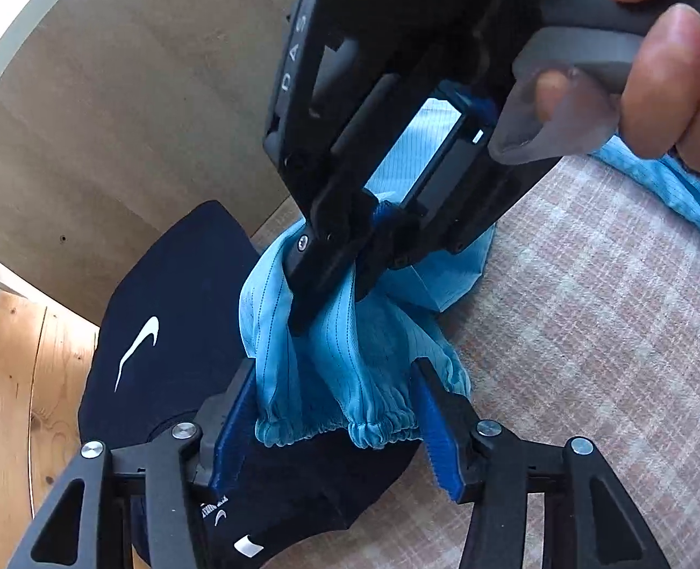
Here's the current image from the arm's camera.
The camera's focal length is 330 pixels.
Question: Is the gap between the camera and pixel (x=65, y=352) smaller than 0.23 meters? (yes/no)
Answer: No.

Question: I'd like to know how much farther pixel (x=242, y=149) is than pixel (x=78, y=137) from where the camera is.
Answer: Around 0.132 meters.

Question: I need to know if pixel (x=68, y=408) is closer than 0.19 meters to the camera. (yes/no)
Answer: No.

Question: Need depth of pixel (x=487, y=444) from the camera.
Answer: Around 0.074 meters.

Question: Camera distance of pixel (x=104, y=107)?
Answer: Around 0.270 meters.

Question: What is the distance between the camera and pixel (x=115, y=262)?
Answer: Around 0.374 meters.

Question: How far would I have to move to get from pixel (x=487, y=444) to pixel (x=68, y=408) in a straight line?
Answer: Around 0.449 meters.

